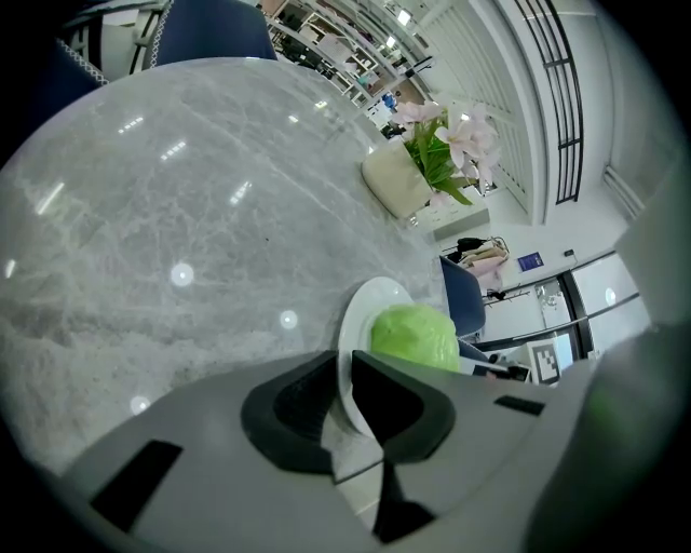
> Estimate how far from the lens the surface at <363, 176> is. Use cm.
24.0
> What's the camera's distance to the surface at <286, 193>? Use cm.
12.3
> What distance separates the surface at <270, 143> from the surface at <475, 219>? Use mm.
4296
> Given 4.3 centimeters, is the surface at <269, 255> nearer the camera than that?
nope
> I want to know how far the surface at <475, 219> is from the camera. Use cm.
298.4
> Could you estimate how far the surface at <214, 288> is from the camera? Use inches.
2.8
